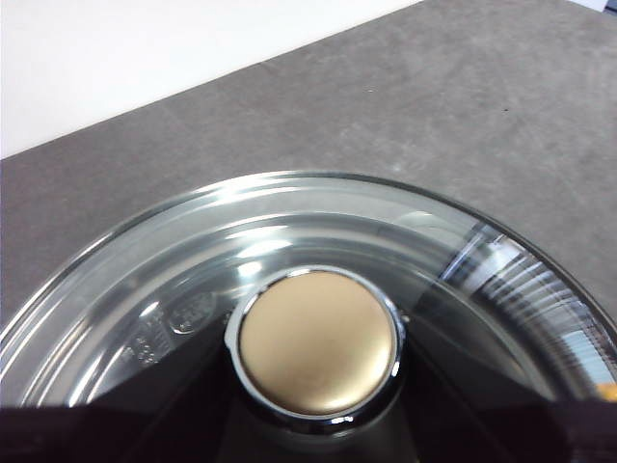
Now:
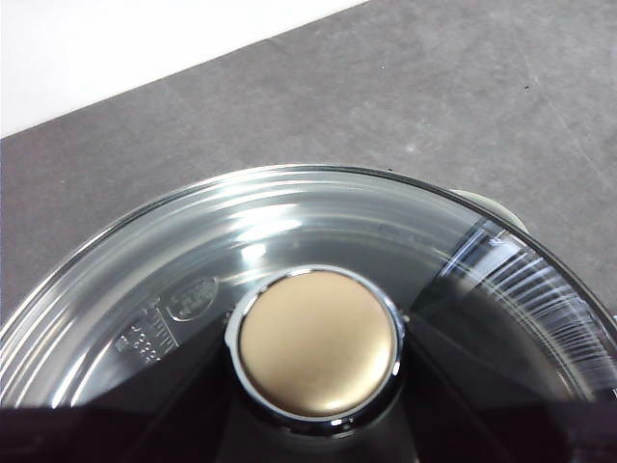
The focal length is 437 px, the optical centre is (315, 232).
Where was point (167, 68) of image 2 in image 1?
[164, 91]
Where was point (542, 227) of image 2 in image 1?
hidden
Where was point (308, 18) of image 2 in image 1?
[300, 43]
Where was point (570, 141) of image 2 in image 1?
[546, 161]
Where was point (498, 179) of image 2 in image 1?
[479, 197]
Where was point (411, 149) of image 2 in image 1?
[397, 168]
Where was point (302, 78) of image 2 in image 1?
[294, 101]
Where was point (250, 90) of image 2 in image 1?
[244, 112]
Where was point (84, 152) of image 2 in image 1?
[84, 172]
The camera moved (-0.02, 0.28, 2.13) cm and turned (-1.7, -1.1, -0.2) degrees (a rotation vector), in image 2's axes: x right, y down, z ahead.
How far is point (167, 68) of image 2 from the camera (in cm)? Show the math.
Match in image 1: (164, 91)
Lens distortion: small
Without the rotation = (164, 91) rotated by (1.7, 1.1, 0.2) degrees = (172, 77)
Shift in y = 77 - 68 = 9 px, too small to triangulate
Estimated depth ≈ 54.4 cm
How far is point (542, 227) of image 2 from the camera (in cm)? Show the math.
Match in image 1: hidden, so can't triangulate
Estimated depth ≈ 38.5 cm
